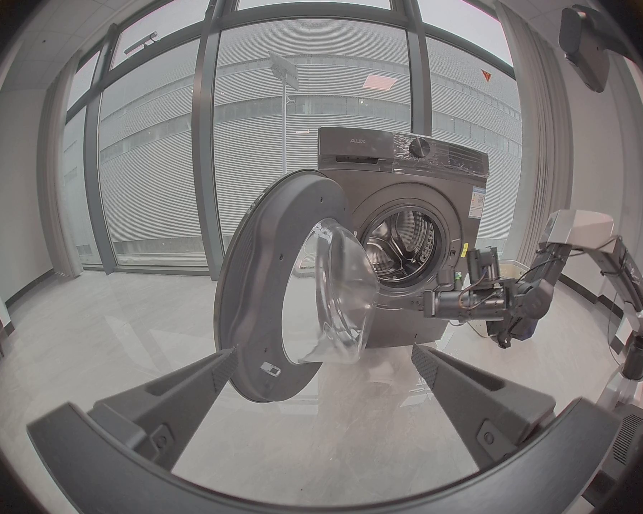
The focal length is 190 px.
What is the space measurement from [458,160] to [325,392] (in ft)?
2.955

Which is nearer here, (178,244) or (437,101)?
(437,101)

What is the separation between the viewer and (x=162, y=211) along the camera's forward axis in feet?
3.971

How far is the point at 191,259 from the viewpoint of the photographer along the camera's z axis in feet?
4.539

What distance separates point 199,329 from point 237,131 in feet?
4.201

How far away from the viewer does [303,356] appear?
27.9 centimetres

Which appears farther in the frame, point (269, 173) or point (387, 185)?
point (269, 173)

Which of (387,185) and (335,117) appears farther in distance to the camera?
(335,117)

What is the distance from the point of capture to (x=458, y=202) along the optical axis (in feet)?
1.693

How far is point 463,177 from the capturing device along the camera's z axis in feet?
1.577

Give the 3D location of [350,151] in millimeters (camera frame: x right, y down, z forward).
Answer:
(79, -289, 463)

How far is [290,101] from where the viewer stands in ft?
3.281

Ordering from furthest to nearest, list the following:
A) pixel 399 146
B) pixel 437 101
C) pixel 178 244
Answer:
pixel 178 244 > pixel 437 101 > pixel 399 146

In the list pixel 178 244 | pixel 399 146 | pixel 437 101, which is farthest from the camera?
pixel 178 244

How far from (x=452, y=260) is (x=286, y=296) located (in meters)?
0.637

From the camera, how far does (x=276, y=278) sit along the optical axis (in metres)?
0.218

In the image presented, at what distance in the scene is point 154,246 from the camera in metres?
1.331

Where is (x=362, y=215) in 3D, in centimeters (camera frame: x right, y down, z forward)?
(12.5, -12.6, 55.0)

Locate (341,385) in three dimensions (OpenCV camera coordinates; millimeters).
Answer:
(75, 478, 604)

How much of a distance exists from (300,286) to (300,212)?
10.2cm

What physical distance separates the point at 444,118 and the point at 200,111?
165.6 cm

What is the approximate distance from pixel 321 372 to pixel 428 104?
1.615 meters

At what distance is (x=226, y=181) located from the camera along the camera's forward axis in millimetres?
1199
